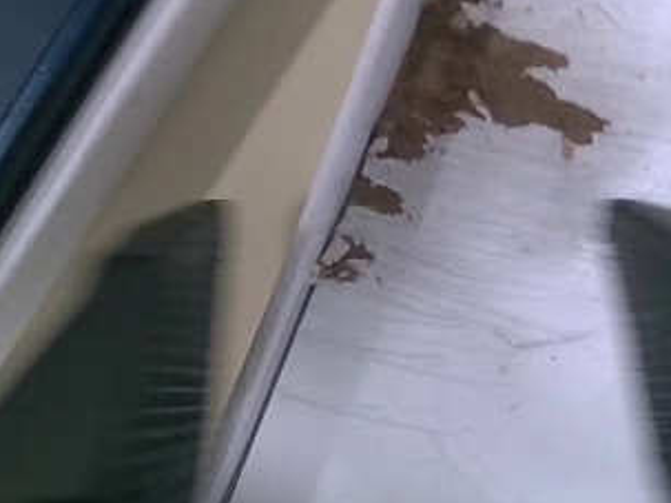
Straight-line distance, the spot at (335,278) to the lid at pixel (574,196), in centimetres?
3.6 cm
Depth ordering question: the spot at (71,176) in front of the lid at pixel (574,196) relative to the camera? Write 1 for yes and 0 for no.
1
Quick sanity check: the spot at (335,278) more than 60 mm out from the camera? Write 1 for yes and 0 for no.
1
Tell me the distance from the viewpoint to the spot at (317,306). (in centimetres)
12.5 cm
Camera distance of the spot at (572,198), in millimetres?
126 mm
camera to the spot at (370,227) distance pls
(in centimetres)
12.4 cm
